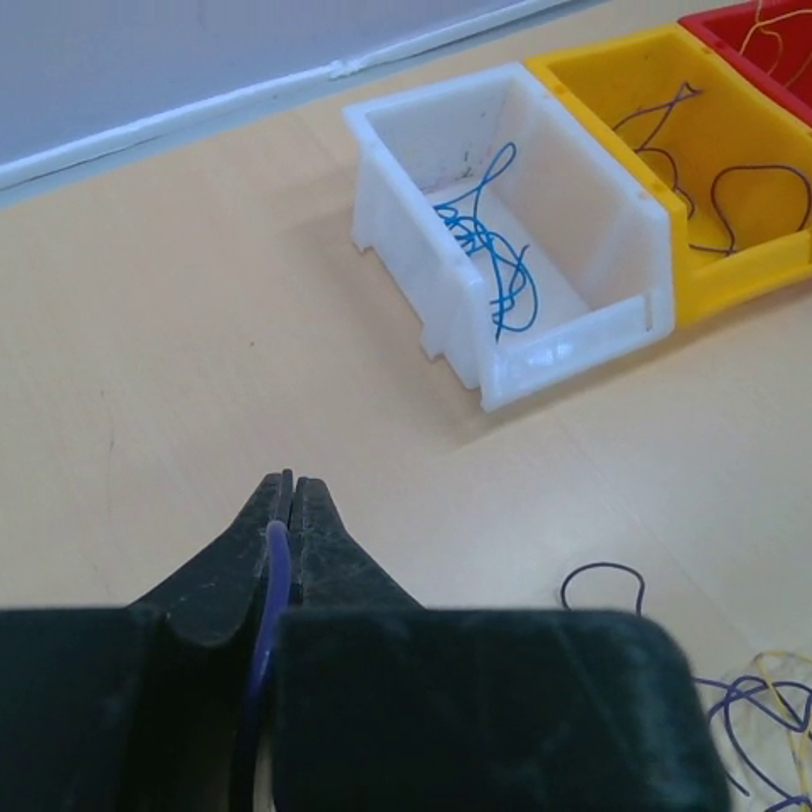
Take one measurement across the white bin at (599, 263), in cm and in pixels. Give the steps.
Physical size ≈ 13.5 cm
Edge pixels: (390, 271), (625, 172)
Size in pixels = √((625 − 390)² + (271 − 172)²) = 255 px
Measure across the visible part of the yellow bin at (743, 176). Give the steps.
Physical size ≈ 18.1 cm
Edge pixels: (639, 34), (786, 285)
Size in pixels = √((786 − 639)² + (285 − 34)²) = 291 px
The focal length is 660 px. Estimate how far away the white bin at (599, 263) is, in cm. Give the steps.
Distance = focal length × physical size ÷ size in pixels = 660 × 13.5 ÷ 255 = 34.9 cm
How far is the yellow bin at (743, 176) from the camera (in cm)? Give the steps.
Distance = focal length × physical size ÷ size in pixels = 660 × 18.1 ÷ 291 = 41.1 cm
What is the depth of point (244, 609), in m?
0.076
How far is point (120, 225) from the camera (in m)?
0.424
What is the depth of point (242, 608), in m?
0.077
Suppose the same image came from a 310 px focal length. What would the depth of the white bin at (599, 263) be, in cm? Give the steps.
Distance = focal length × physical size ÷ size in pixels = 310 × 13.5 ÷ 255 = 16.4 cm
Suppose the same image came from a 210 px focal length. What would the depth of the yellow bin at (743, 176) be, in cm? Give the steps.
Distance = focal length × physical size ÷ size in pixels = 210 × 18.1 ÷ 291 = 13.1 cm
